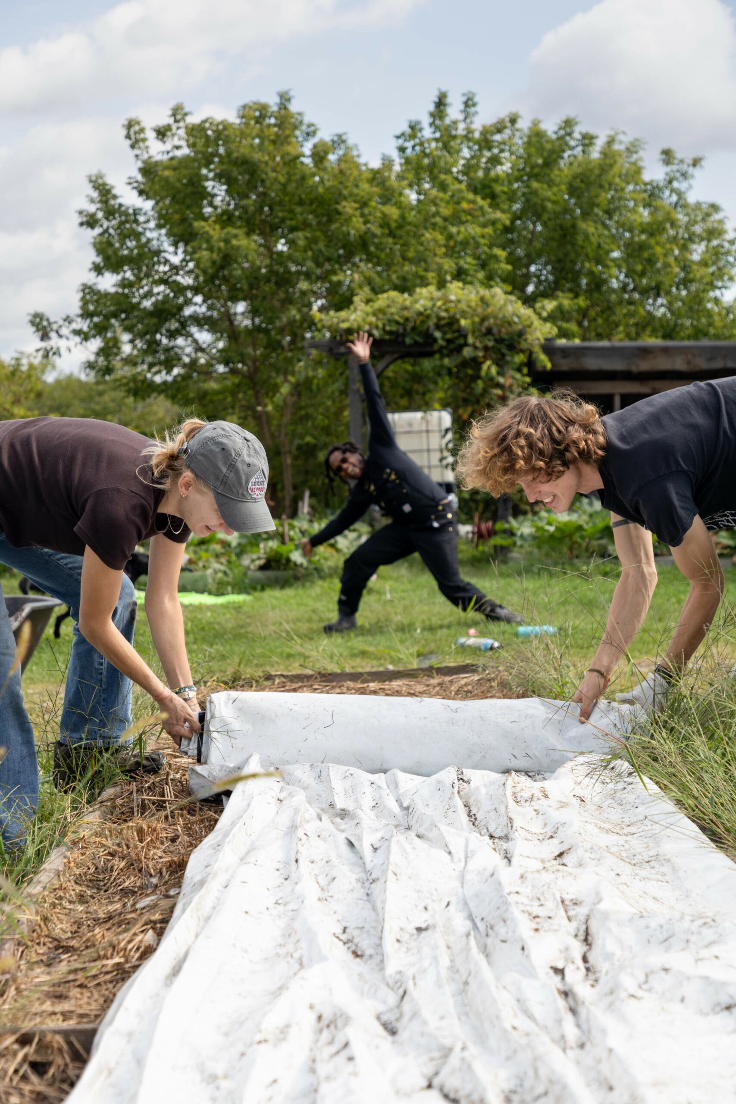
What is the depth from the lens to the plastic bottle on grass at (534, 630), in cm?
346.9
